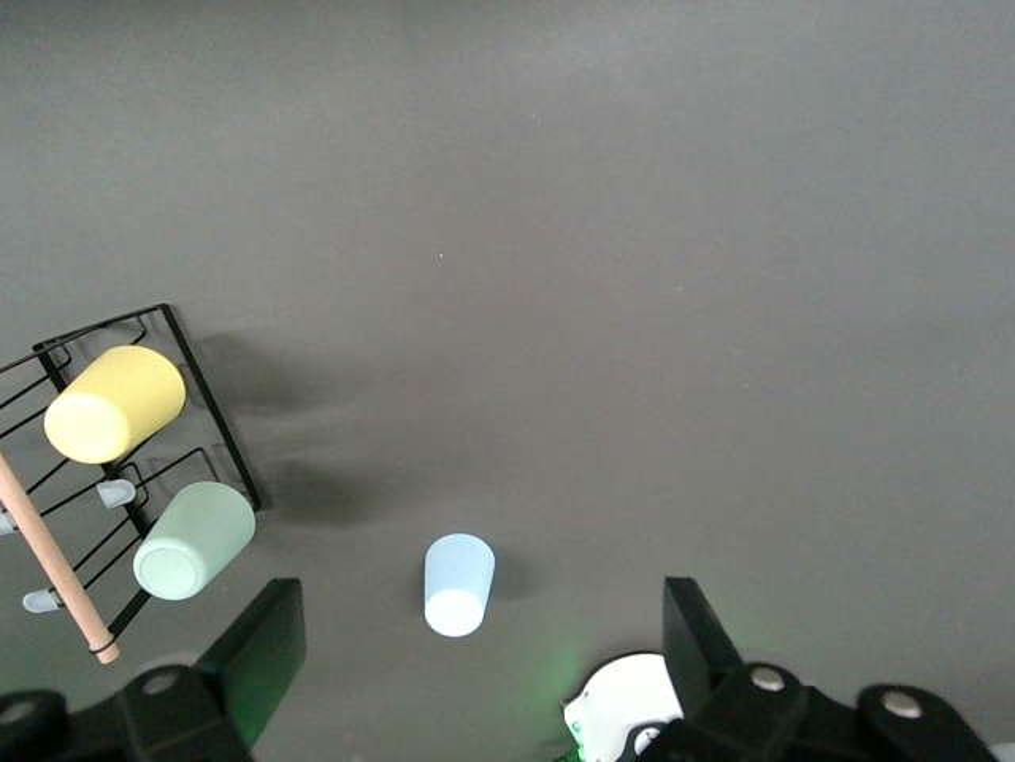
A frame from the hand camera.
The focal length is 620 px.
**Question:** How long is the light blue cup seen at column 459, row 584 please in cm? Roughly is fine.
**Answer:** about 11 cm

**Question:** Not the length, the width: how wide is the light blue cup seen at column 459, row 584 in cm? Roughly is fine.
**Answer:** about 7 cm

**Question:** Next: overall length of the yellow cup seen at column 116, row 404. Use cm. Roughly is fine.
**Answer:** about 12 cm

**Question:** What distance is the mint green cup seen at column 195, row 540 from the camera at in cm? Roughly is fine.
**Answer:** about 49 cm

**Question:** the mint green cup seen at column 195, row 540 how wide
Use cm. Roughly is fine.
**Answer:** about 7 cm

